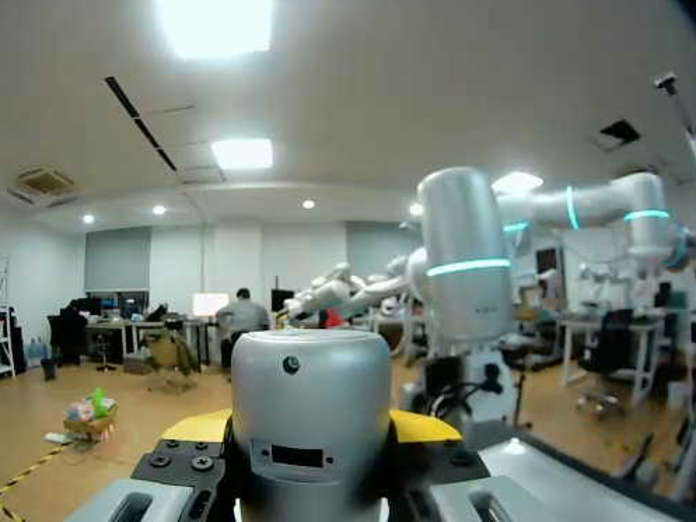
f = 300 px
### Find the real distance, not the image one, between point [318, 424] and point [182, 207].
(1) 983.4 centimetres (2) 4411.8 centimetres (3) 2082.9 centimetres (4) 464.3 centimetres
(4)

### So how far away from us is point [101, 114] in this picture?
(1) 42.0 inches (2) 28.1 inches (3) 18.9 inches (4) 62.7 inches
(4)

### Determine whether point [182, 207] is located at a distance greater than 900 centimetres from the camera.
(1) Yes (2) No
(2)

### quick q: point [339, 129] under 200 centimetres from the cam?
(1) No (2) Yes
(1)

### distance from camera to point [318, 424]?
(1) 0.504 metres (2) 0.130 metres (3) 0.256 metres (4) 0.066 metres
(4)

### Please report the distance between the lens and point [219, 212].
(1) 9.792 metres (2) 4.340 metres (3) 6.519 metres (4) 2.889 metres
(2)

